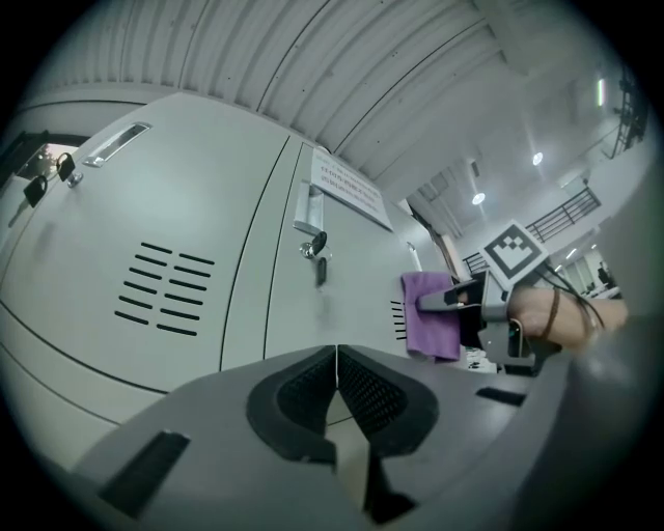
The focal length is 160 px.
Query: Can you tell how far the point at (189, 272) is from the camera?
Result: 3.7in
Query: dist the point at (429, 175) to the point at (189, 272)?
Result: 62.3in
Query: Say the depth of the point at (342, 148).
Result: 46.6in
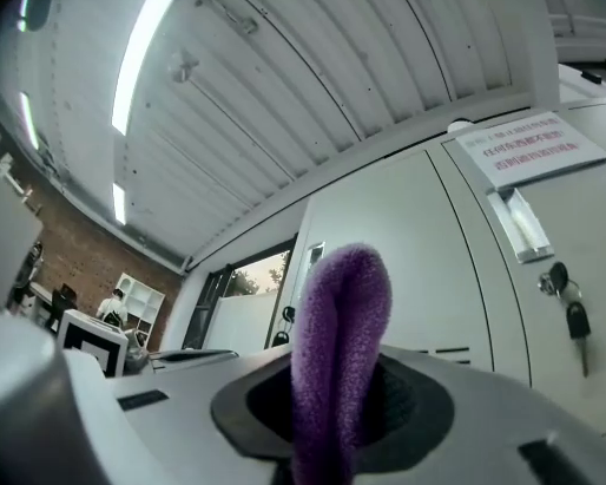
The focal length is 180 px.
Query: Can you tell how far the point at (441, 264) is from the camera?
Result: 6.0in
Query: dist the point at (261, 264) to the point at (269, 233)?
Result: 19.6in
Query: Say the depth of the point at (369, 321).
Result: 2.6in
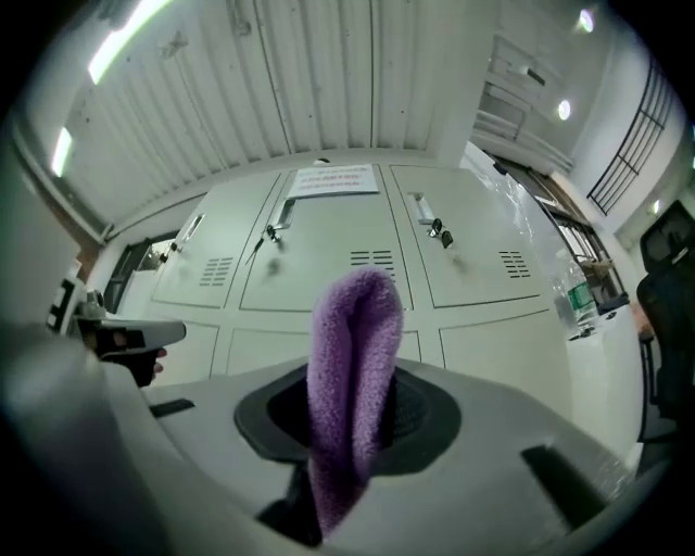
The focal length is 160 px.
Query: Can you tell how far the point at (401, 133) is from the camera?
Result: 43.4in
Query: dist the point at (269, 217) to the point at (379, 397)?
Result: 14.5in
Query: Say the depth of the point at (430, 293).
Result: 9.0in
